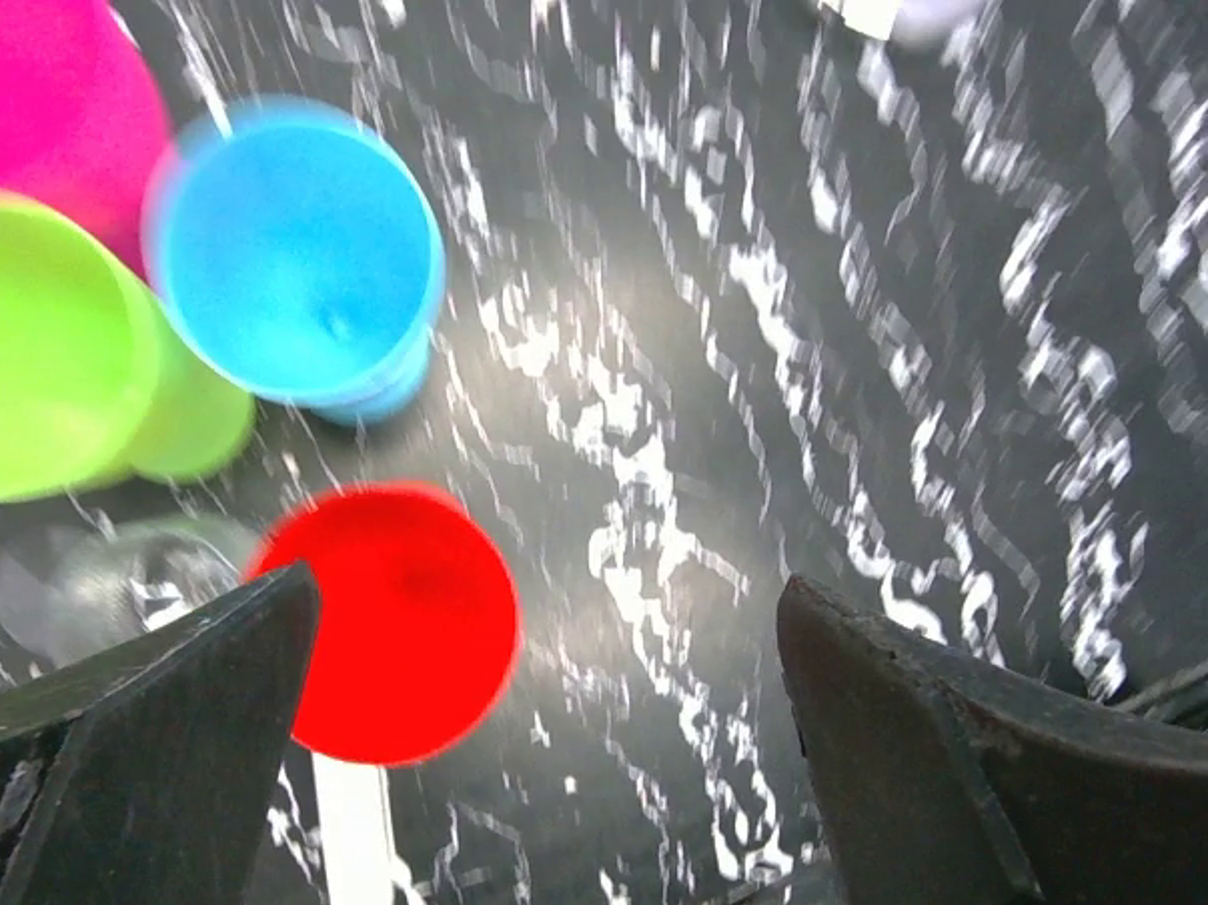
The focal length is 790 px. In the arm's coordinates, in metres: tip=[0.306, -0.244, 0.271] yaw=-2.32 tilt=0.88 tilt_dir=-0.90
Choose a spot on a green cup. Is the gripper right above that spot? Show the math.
Green cup: pixel (67, 385)
Spot straight below the gripper: (493, 546)
Gap right in the picture ≈ -0.135 m
Gap up in the picture ≈ 0.050 m
Picture right, in the arm's axes = (cos(yaw), sin(yaw)) = (cos(-2.32), sin(-2.32)) = (-0.681, -0.732)
Picture up, in the arm's axes = (-sin(yaw), cos(yaw)) = (0.732, -0.681)
Move = gap right × picture right + gap up × picture up = -0.135 × (-0.681, -0.732) + 0.050 × (0.732, -0.681) = (0.129, 0.065) m
Goal = tip + move = (0.306, -0.244) + (0.129, 0.065) = (0.435, -0.179) m
Length of the move = √(0.129² + 0.065²) = 0.144 m
Lined up (within 0.02 m)? 0.144 ≥ 0.02, so no
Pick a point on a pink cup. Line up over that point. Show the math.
Pink cup: pixel (43, 101)
Spot straight below the gripper: (493, 546)
Gap right in the picture ≈ -0.140 m
Gap up in the picture ≈ 0.139 m
Picture right, in the arm's axes = (cos(yaw), sin(yaw)) = (cos(-2.32), sin(-2.32)) = (-0.681, -0.732)
Picture up, in the arm's axes = (-sin(yaw), cos(yaw)) = (0.732, -0.681)
Move = gap right × picture right + gap up × picture up = -0.140 × (-0.681, -0.732) + 0.139 × (0.732, -0.681) = (0.197, 0.008) m
Goal = tip + move = (0.306, -0.244) + (0.197, 0.008) = (0.503, -0.236) m
Length of the move = √(0.197² + 0.008²) = 0.197 m
Lined up before the move (within 0.02 m)? 0.197 ≥ 0.02, so no
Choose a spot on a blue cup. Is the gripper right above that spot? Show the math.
Blue cup: pixel (293, 239)
Spot straight below the gripper: (493, 546)
Gap right in the picture ≈ -0.069 m
Gap up in the picture ≈ 0.109 m
Picture right, in the arm's axes = (cos(yaw), sin(yaw)) = (cos(-2.32), sin(-2.32)) = (-0.681, -0.732)
Picture up, in the arm's axes = (-sin(yaw), cos(yaw)) = (0.732, -0.681)
Move = gap right × picture right + gap up × picture up = -0.069 × (-0.681, -0.732) + 0.109 × (0.732, -0.681) = (0.127, -0.024) m
Goal = tip + move = (0.306, -0.244) + (0.127, -0.024) = (0.433, -0.268) m
Length of the move = √(0.127² + (-0.024)²) = 0.129 m
Lined up (within 0.02 m)? 0.129 ≥ 0.02, so no
